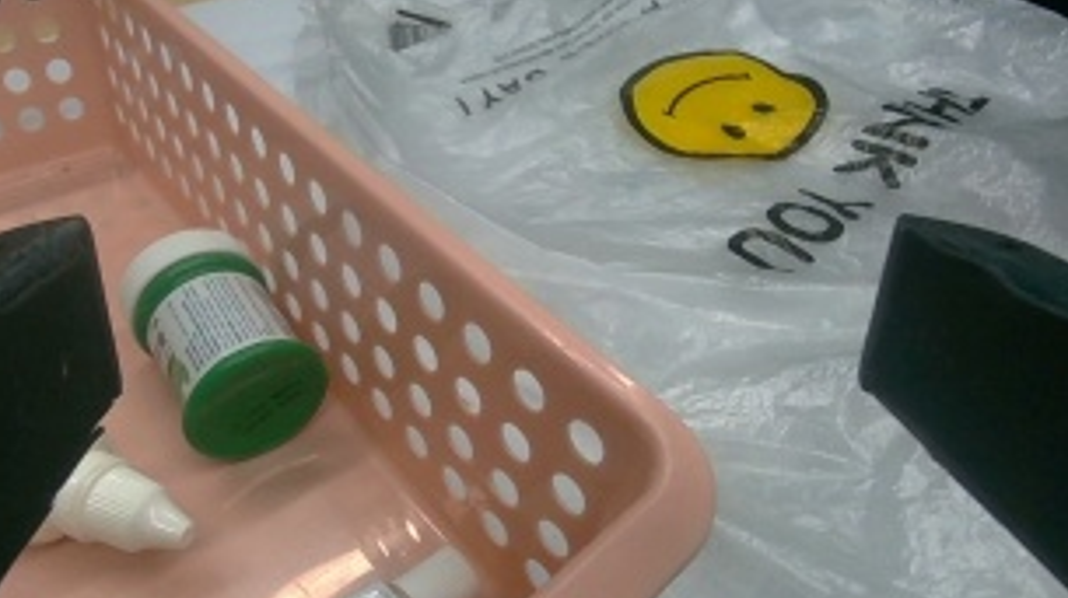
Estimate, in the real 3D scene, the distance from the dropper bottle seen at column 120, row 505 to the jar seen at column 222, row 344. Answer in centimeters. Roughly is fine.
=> 4
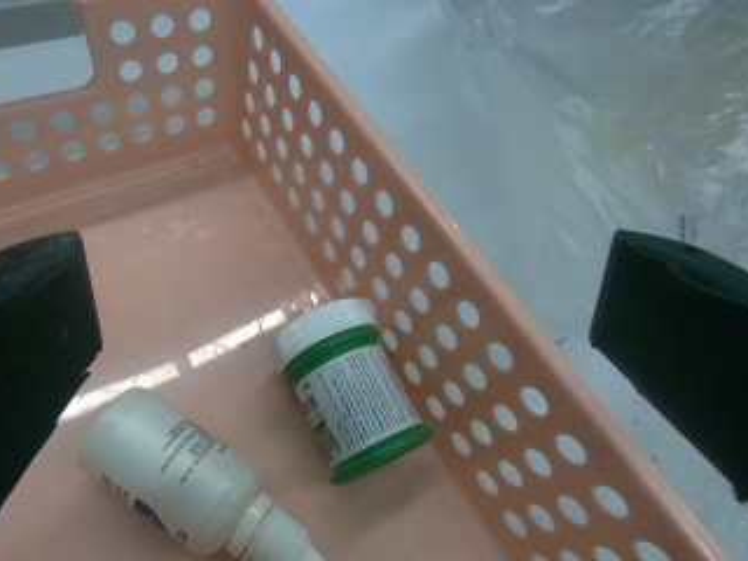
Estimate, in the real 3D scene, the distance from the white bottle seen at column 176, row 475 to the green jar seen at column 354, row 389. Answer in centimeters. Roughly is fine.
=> 6
